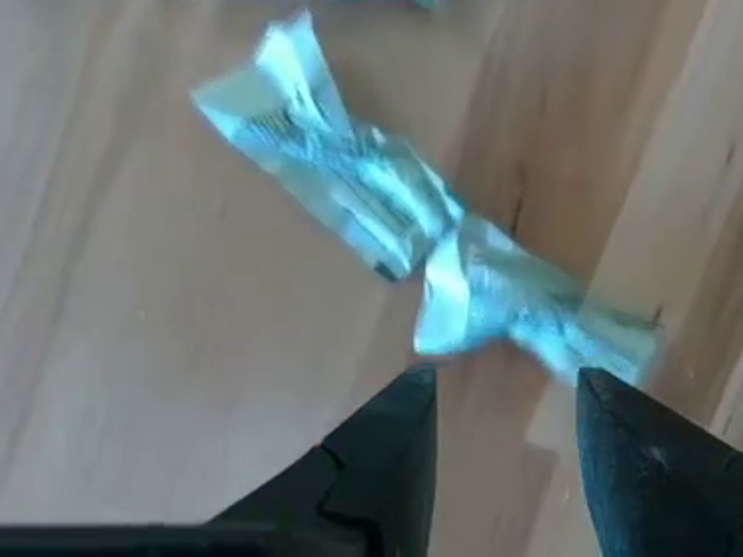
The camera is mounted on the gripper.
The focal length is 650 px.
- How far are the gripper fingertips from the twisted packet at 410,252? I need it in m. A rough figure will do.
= 0.05
